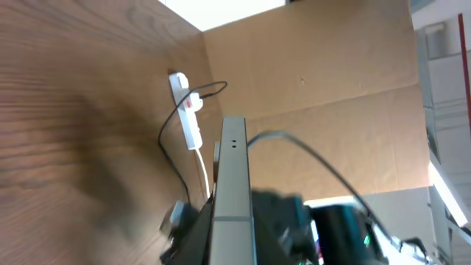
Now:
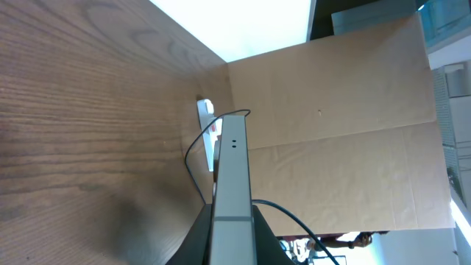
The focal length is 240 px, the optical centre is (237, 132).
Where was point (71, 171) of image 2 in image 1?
[6, 169]
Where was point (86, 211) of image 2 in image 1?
[34, 212]
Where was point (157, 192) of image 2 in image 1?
[127, 179]
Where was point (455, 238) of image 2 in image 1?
[429, 193]
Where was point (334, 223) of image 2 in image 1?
[319, 191]
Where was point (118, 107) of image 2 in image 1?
[67, 88]
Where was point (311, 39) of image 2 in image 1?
[291, 2]
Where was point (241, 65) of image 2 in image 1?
[217, 33]
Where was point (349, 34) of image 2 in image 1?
out of view
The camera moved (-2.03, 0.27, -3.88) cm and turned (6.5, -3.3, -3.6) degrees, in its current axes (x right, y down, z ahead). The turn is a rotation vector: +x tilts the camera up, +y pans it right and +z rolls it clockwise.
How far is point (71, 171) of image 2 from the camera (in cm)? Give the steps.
Match in image 1: (6, 169)
Lens distortion: small
With the camera's turn undone = (6, 169) rotated by (-6.5, 3.3, 3.6) degrees = (24, 181)
Parallax in x = 24 - 71 = -47 px
Pixels from centre = 24 - 237 = -213 px
Depth = (focal length · move right - pixels from centre · move ahead) / parallax = (240 · (-2.03) - (-213) · (-3.88)) / (-47) = (-487.2 - 826.44) / (-47) = -1313.64 / (-47) = 27.9 cm
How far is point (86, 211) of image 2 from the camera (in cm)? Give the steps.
Match in image 1: (34, 212)
Lens distortion: small
With the camera's turn undone = (34, 212) rotated by (-6.5, 3.3, 3.6) degrees = (44, 226)
Parallax in x = 44 - 86 = -42 px
Pixels from centre = 44 - 237 = -193 px
Depth = (focal length · move right - pixels from centre · move ahead) / parallax = (240 · (-2.03) - (-193) · (-3.88)) / (-42) = (-487.2 - 748.84) / (-42) = -1236.04 / (-42) = 29.4 cm
